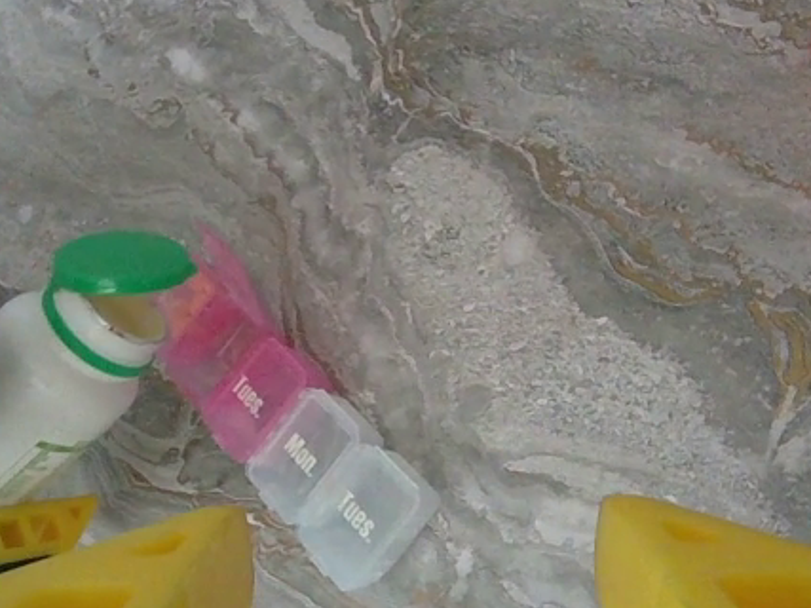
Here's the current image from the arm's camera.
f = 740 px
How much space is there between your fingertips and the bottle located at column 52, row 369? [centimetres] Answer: 16.4
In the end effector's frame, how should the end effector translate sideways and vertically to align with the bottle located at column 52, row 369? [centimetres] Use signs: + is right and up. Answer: [-10.7, -5.1]
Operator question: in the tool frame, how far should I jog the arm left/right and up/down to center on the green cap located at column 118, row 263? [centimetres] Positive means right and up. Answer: [-9.0, -2.5]
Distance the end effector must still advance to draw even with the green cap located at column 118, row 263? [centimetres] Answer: 13.1
